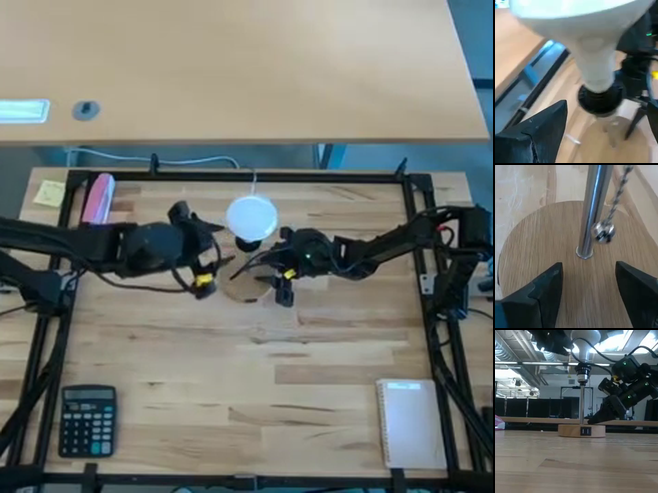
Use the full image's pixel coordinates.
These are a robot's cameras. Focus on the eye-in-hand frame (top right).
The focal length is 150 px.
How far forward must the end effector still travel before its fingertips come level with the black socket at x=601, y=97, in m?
about 0.081 m

